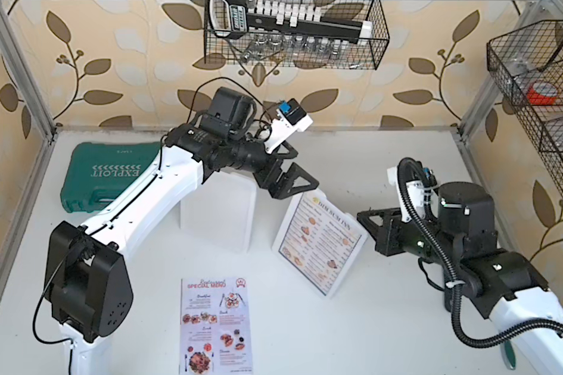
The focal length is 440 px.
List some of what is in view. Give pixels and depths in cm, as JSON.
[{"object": "pink special menu sheet", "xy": [215, 328], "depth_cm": 88.1}, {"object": "red object in basket", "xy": [540, 93], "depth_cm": 81.9}, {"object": "black tool in basket", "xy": [229, 11], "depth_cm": 86.1}]
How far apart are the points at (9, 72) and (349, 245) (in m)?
0.894
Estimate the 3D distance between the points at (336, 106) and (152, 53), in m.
0.507
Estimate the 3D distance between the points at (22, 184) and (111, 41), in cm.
45.1
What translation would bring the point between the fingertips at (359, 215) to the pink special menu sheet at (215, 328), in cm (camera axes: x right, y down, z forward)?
-25.7, 23.7, 10.6
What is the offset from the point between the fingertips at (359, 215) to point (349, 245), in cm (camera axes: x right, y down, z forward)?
-0.8, 6.0, 3.6
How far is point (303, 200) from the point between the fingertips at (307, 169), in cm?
9.0
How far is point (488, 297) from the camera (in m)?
0.533
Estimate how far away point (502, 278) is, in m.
0.533
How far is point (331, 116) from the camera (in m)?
1.202
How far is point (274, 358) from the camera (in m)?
0.843
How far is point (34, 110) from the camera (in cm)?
119.9
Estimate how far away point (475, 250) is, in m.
0.580
